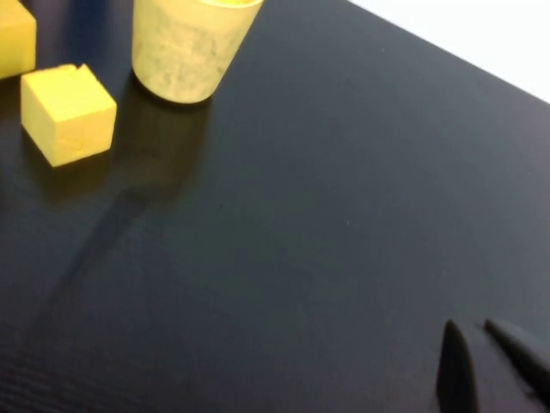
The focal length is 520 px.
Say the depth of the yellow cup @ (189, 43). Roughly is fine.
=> 0.32 meters.
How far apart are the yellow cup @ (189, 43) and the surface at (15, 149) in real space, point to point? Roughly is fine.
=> 0.12 meters.
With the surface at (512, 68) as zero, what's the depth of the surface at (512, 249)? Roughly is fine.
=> -0.20 meters.
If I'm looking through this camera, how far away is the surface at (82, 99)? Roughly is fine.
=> 0.28 meters.
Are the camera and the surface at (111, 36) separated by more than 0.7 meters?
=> No.
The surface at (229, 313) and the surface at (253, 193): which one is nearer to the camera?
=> The surface at (229, 313).
